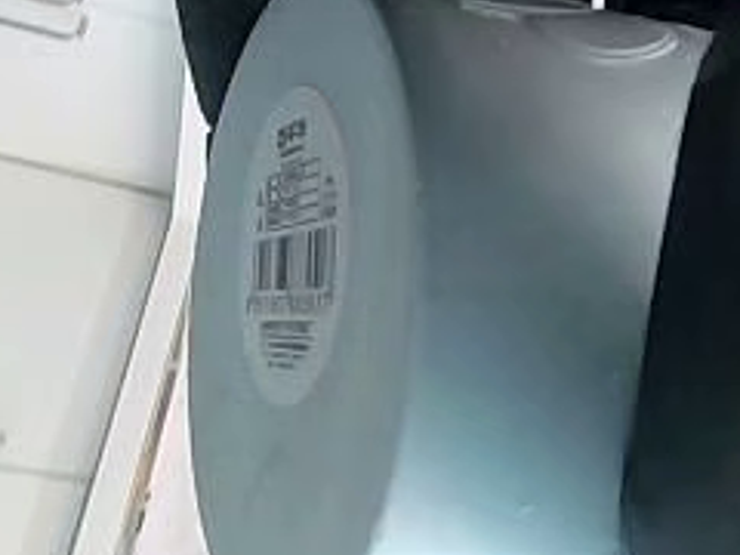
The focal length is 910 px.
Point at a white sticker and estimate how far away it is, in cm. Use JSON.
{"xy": [297, 343], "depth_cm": 8.5}
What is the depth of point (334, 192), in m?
0.08
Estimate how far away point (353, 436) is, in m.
0.07
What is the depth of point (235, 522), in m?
0.09
